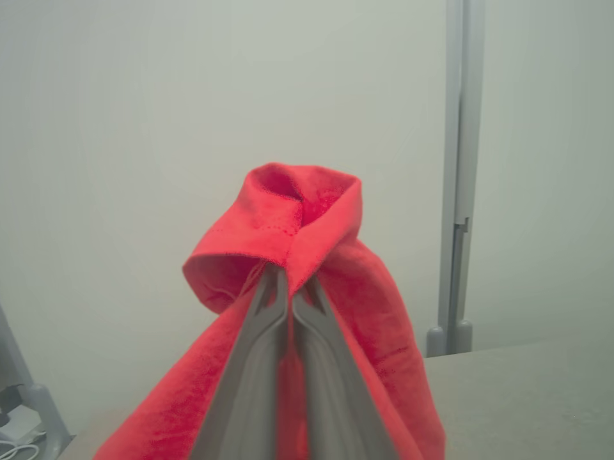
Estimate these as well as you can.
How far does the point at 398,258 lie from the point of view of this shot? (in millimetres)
706 millimetres or so.
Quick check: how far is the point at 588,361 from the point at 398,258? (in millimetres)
approx 355 millimetres
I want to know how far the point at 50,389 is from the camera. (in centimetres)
The depth is 67.9 centimetres.
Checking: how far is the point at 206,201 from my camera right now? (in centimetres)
Around 62.3 centimetres.
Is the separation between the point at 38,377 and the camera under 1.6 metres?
yep
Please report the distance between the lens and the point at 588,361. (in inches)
The depth is 17.1 inches.
